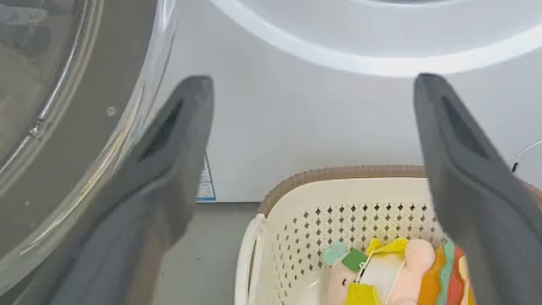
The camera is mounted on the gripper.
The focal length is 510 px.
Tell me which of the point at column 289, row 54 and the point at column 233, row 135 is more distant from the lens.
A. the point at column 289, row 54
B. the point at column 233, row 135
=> B. the point at column 233, row 135
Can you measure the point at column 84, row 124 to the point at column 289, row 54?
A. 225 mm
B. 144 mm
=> A. 225 mm
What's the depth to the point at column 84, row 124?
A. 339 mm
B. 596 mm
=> A. 339 mm
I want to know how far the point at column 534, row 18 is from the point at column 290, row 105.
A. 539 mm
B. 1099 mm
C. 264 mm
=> C. 264 mm
